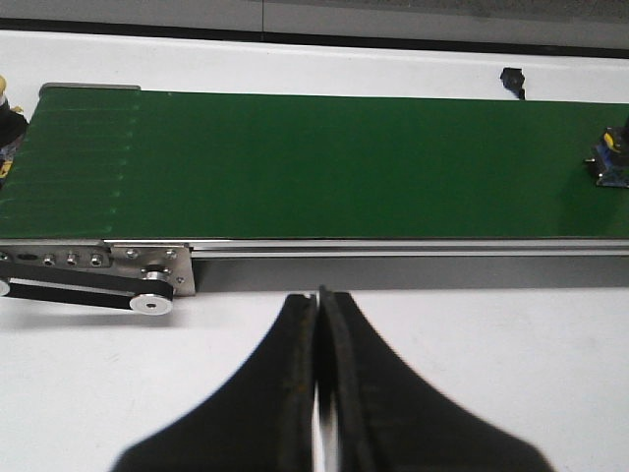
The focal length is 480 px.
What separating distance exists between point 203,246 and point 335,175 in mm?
110

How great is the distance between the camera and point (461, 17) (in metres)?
0.563

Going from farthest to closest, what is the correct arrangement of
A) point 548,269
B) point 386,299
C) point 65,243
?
point 548,269 → point 386,299 → point 65,243

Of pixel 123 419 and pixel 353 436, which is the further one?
pixel 123 419

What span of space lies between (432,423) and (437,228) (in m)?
0.281

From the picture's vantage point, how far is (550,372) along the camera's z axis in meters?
0.353

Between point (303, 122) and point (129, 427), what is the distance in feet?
0.819

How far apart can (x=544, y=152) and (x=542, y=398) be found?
188 millimetres

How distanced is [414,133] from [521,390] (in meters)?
0.208

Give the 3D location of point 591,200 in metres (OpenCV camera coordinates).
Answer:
(0.206, -0.011, 0.364)

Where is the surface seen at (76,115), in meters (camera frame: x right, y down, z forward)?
(-0.184, -0.076, 0.373)

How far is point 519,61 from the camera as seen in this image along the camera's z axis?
0.592m

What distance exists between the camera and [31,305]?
1.149 feet

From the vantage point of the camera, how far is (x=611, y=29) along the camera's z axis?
0.587 m

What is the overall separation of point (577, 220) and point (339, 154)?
17.9 centimetres

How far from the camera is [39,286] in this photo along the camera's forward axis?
12.15 inches

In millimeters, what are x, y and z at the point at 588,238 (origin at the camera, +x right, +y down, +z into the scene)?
(192, 17, 342)

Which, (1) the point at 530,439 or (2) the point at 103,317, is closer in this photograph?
(1) the point at 530,439

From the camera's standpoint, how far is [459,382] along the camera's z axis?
34.3 cm

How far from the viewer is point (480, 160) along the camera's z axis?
1.248 feet

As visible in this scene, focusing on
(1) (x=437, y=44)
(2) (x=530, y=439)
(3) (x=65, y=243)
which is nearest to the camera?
(3) (x=65, y=243)

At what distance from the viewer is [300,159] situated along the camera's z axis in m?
0.366
